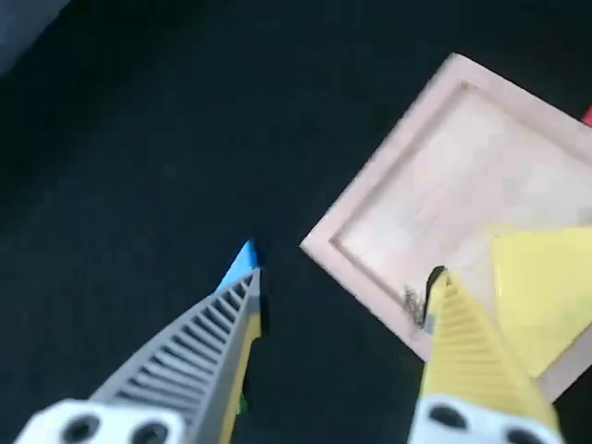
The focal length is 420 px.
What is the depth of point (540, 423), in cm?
7.2
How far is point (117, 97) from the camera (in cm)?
27.7
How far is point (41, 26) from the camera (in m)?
0.311
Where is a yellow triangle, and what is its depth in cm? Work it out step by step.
Pixel: (547, 286)
Edges: (540, 231), (549, 366)
Apparent size = √((549 − 540)² + (366 − 231)²) = 135 px
True size ≈ 5.6 cm
Depth = focal length × true size / apparent size = 420 × 5.6 / 135 = 17.4 cm
